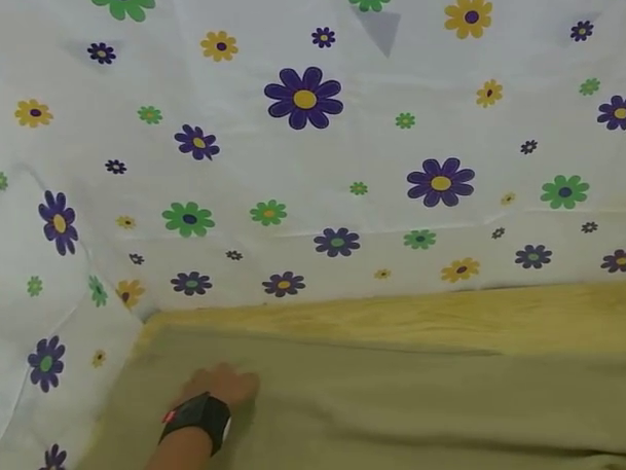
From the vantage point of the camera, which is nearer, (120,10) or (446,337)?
(120,10)

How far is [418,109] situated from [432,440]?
47.9cm

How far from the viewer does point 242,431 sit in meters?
0.78

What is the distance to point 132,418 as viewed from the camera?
0.82 meters

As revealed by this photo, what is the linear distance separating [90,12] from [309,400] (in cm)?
61.2

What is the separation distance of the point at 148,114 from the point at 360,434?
0.54 m

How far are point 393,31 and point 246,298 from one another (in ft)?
1.89

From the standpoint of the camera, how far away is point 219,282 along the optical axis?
947 millimetres

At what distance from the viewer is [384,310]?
3.040ft

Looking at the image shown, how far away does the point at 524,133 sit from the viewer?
0.69 m

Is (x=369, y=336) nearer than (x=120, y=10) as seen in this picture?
No

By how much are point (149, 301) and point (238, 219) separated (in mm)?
286

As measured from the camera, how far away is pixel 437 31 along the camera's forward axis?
58.8cm

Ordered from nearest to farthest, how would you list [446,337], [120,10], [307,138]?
[120,10] < [307,138] < [446,337]

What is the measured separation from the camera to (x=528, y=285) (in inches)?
36.36

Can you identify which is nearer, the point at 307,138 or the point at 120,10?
the point at 120,10

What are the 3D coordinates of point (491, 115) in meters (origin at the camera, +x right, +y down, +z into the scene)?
(0.239, -0.179, 0.670)

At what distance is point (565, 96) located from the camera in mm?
647

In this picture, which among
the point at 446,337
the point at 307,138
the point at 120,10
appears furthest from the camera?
the point at 446,337

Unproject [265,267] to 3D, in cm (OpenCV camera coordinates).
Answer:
(-7.4, 5.7, 90.7)

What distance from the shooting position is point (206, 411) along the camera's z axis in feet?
2.09

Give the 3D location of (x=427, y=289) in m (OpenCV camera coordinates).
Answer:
(0.205, 0.109, 0.936)

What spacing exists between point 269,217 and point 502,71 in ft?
1.33
